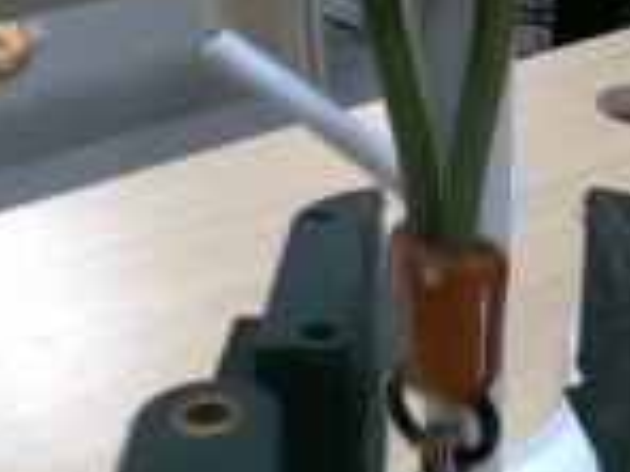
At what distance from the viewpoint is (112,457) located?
0.32m

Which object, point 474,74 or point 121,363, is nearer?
point 474,74

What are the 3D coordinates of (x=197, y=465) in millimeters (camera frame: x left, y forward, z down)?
(8, 65, 16)

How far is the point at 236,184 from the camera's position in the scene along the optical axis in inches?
17.86

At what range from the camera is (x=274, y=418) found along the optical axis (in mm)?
70

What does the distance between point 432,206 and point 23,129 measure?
187.4cm

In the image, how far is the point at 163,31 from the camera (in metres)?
2.26

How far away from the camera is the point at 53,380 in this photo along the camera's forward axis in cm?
35.3

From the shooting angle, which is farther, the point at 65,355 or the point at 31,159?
the point at 31,159

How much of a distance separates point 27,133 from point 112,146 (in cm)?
19.5

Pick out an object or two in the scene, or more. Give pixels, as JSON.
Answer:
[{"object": "keyring", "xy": [449, 308]}]

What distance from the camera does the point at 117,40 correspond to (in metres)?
2.23

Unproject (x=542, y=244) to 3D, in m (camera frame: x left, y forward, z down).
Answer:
(-0.099, 0.392, 0.004)

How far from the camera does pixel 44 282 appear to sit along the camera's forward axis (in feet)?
1.32

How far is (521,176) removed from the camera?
439 mm

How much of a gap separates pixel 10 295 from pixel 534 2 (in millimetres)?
1476

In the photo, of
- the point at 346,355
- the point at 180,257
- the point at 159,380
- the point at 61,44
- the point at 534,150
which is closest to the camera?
the point at 346,355

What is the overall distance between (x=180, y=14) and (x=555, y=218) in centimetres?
204.9
